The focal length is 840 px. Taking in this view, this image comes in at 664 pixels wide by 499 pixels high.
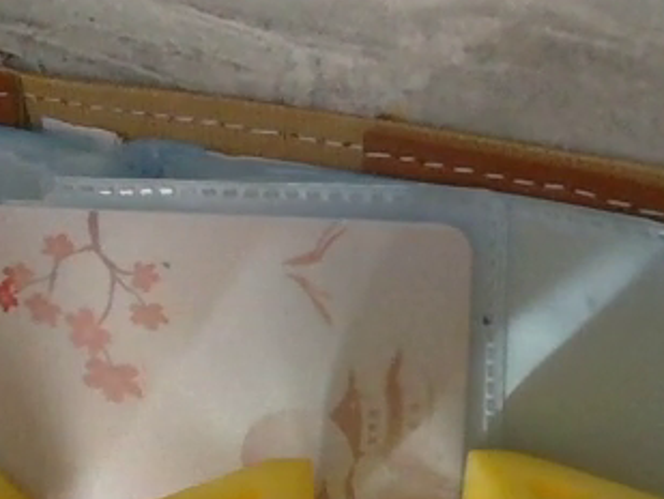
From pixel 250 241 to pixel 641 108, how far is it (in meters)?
0.042

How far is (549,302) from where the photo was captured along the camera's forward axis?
83 mm

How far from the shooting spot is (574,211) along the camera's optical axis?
79 mm

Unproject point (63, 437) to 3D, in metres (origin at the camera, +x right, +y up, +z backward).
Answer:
(-0.031, -0.022, -0.101)

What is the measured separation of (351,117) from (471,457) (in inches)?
1.51

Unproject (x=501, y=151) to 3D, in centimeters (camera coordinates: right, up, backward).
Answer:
(1.7, 1.0, -8.1)

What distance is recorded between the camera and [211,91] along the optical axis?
95 millimetres

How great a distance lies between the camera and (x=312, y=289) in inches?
3.51

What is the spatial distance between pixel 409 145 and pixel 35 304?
4.7cm

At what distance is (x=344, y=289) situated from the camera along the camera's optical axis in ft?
0.289

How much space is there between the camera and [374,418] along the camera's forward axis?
93 millimetres

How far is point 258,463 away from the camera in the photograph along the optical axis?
9.1cm

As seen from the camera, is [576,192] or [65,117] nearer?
[576,192]

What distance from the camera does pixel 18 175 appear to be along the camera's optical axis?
104mm

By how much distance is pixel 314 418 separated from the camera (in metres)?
0.094

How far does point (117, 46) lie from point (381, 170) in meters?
0.036

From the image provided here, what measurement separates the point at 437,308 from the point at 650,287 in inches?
0.83

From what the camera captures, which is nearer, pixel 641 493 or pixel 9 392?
pixel 641 493

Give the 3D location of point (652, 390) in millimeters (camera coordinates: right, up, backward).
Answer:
(32, -14, -82)
